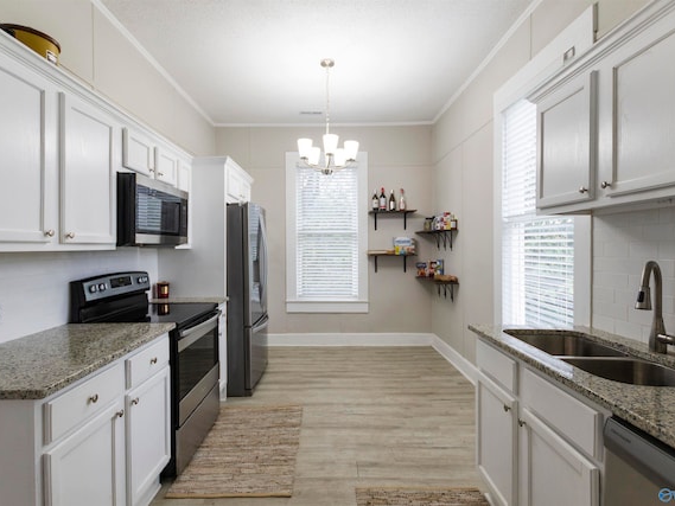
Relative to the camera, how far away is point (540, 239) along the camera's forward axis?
8.97 ft

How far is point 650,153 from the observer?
136 cm

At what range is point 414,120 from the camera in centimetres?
509

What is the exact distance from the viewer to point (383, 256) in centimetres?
519

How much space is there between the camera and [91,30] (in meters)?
2.48

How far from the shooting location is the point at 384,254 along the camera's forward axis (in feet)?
16.6

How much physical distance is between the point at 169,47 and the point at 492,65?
9.18 feet

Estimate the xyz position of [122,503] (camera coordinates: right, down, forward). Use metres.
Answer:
(-0.97, 1.13, 1.68)

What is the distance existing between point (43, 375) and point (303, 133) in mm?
4401

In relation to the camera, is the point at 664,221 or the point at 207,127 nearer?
the point at 664,221

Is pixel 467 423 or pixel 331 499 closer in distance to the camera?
pixel 331 499

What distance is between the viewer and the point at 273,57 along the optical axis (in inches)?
131

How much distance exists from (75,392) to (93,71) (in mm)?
2183

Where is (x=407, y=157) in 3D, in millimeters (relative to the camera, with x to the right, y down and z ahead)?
(955, -1317, 5196)

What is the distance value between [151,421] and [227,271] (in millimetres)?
1716

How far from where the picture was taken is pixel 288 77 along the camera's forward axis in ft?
12.2

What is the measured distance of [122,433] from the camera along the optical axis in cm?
167

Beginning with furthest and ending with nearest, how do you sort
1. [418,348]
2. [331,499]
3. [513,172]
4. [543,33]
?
[418,348], [513,172], [543,33], [331,499]

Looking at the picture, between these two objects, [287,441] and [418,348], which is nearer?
[287,441]

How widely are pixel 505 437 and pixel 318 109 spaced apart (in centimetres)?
399

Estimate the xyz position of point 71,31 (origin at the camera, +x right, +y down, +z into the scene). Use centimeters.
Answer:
(-164, -137, 229)

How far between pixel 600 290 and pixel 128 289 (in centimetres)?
300

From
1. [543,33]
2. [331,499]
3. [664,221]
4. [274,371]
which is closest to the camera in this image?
[664,221]
